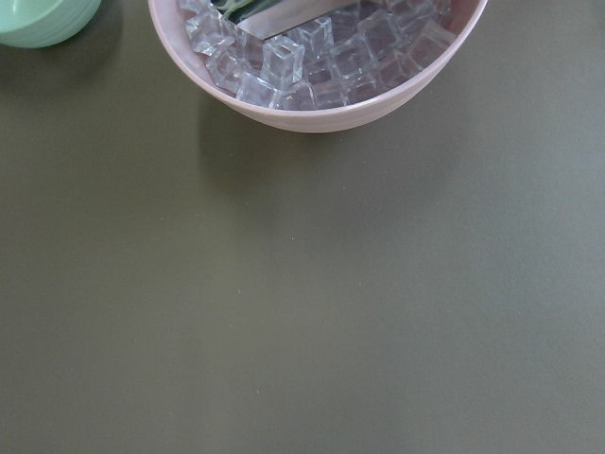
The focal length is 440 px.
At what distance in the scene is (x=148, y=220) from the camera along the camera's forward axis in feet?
1.088

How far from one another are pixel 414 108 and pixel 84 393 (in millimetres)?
315

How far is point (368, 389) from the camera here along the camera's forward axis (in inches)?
11.31

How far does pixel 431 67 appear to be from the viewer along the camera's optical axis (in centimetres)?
21.9

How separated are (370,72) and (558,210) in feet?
0.507

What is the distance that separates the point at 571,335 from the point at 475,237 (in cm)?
8.3

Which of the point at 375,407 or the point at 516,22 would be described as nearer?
the point at 375,407

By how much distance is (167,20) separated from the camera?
0.258 m

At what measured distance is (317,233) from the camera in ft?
1.020

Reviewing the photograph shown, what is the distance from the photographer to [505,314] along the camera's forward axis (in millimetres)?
283

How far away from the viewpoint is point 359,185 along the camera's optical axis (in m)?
0.312

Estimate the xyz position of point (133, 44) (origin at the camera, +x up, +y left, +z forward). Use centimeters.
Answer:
(15.0, 14.1, 36.2)

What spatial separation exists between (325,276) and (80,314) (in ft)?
0.608

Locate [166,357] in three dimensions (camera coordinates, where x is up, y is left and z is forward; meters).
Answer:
(-0.093, 0.097, 0.311)

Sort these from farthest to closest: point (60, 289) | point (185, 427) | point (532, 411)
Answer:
point (60, 289) → point (185, 427) → point (532, 411)

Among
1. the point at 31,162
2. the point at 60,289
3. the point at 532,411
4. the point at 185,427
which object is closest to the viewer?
the point at 532,411

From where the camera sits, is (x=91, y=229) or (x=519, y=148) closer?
(x=519, y=148)

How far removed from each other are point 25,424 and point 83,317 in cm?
8.6

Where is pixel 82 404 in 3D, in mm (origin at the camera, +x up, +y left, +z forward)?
(-128, 159, 313)

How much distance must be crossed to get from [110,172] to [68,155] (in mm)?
41

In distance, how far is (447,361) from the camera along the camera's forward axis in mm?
283

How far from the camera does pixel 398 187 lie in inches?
12.13
